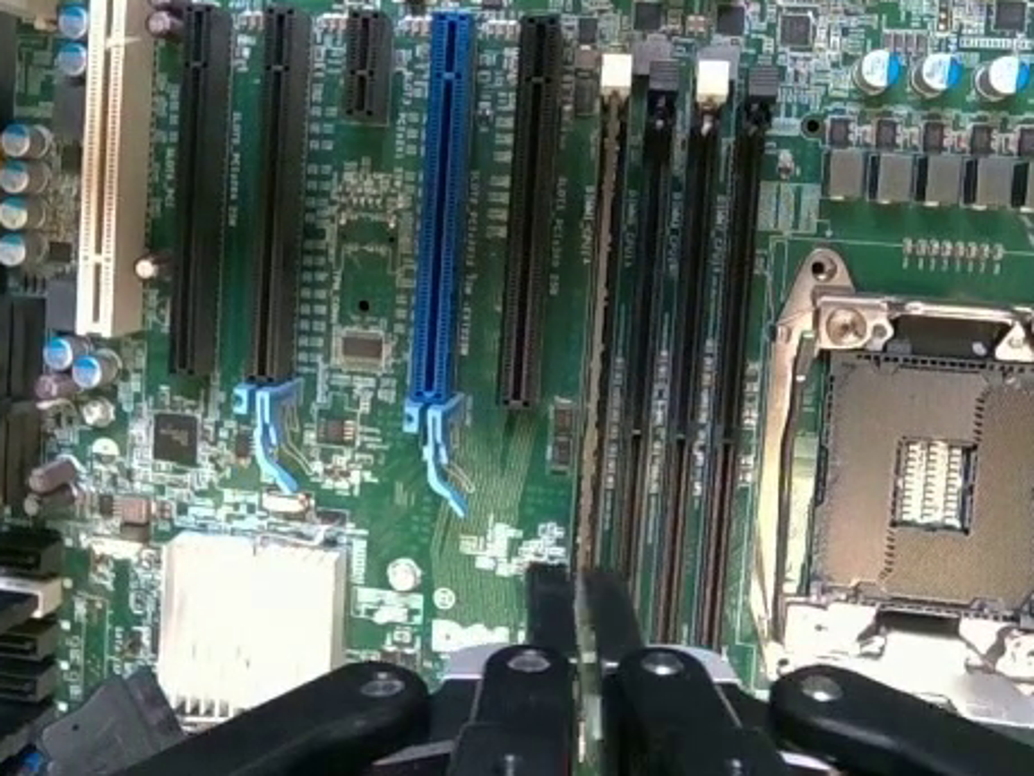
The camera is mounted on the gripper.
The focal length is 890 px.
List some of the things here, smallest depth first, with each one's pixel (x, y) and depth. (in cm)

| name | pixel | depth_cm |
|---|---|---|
| cylindrical capacitor | [1003, 78] | 19.0 |
| cylindrical capacitor | [933, 75] | 19.2 |
| cylindrical capacitor | [879, 71] | 19.3 |
| black expansion slot | [541, 37] | 20.4 |
| blue expansion slot | [431, 403] | 20.6 |
| black expansion slot | [286, 55] | 20.9 |
| black expansion slot | [204, 123] | 21.4 |

